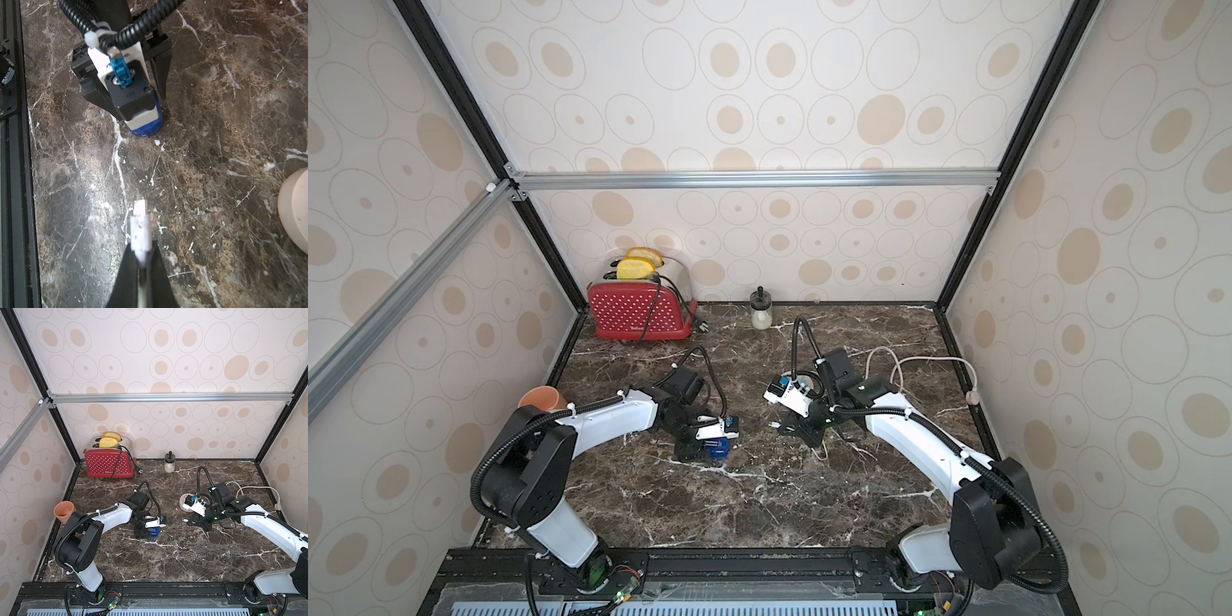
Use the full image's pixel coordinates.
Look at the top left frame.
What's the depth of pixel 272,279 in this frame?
Looks like 7.9 inches.

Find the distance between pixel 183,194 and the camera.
Estimated at 9.3 inches.

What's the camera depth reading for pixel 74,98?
Depth: 12.2 inches.

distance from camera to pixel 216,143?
9.8 inches from the camera.

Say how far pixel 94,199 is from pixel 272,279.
Just about 9.2 inches.

